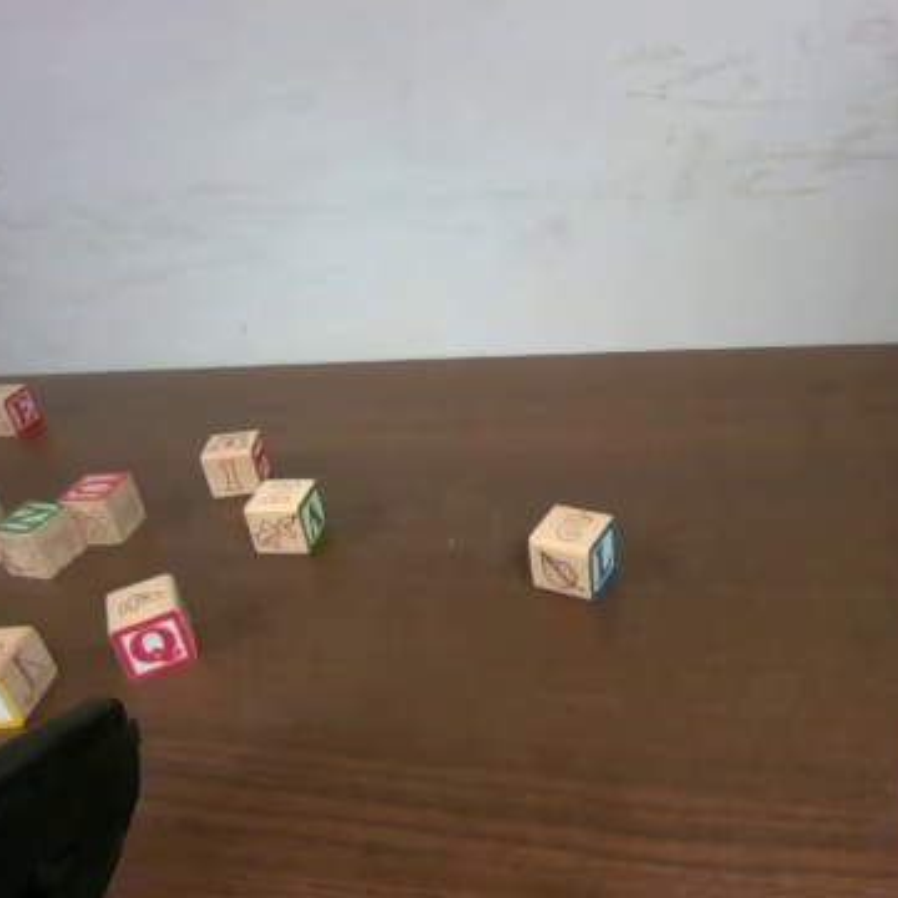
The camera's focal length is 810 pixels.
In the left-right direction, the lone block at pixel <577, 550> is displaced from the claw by 2.4 centimeters to the right.
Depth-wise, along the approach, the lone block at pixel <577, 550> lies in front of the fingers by 24.1 centimeters.
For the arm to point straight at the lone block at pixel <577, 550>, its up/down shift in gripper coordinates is 12.2 centimeters down.
